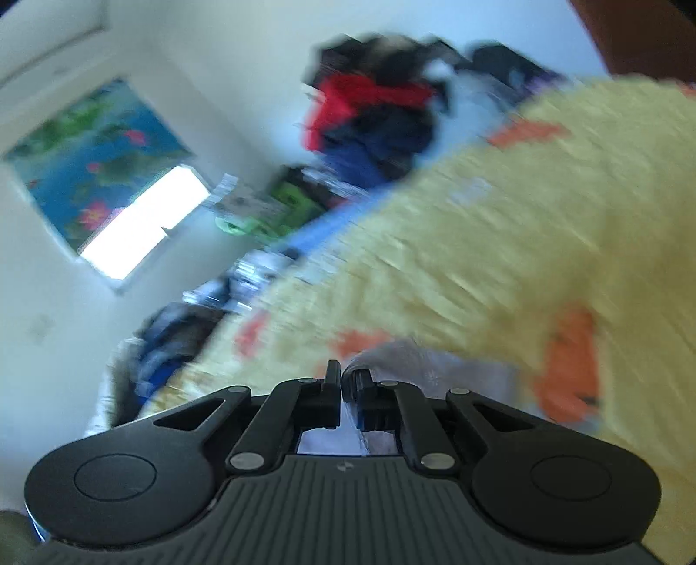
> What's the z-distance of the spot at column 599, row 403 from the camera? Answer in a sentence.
The camera is separated from the spot at column 599, row 403 by 12.3 centimeters.
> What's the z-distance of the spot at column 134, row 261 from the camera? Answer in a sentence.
The camera is separated from the spot at column 134, row 261 by 187.2 centimeters.
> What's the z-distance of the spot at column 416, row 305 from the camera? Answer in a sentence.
The camera is separated from the spot at column 416, row 305 by 29.9 centimeters.
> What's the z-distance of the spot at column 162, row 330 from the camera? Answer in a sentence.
The camera is separated from the spot at column 162, row 330 by 69.3 centimeters.
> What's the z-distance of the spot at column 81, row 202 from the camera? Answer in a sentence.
The camera is separated from the spot at column 81, row 202 by 160.2 centimeters.
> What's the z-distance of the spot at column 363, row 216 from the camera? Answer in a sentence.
The camera is separated from the spot at column 363, row 216 by 58.8 centimeters.
